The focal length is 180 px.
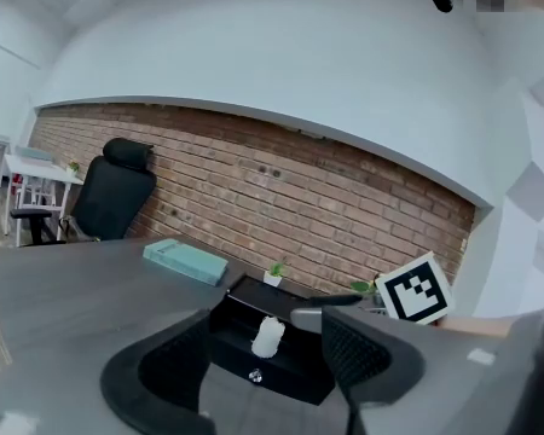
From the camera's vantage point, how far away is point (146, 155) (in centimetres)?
84.9

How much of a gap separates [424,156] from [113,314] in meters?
1.092

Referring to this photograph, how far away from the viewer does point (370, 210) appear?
0.769m

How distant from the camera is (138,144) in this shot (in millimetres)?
856

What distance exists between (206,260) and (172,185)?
552 mm

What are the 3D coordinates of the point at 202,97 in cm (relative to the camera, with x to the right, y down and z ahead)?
(-33.5, -58.4, 76.3)

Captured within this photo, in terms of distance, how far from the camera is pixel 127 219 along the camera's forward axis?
31.10 inches

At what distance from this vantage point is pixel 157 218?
92.3cm

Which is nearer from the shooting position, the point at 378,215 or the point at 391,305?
the point at 391,305

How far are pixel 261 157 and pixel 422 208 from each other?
815mm

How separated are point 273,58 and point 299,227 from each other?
2.715 feet

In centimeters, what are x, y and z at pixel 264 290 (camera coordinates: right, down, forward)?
(-2.0, 18.7, 44.4)

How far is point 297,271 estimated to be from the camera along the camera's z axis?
0.805 metres

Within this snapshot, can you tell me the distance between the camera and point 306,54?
2.298ft

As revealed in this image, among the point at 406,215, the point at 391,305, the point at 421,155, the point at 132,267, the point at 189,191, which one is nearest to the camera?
the point at 391,305

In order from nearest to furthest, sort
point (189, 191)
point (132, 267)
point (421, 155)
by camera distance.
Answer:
point (132, 267) < point (421, 155) < point (189, 191)

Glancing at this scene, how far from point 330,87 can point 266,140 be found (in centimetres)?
38.0

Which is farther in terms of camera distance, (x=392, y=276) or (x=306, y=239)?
(x=306, y=239)

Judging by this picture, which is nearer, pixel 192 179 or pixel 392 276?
pixel 392 276

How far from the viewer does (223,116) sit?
2.912 feet

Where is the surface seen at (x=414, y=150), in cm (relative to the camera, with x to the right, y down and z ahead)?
(58.9, -28.2, 62.3)

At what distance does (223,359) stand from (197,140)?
0.978 metres

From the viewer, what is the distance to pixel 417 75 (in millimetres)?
622
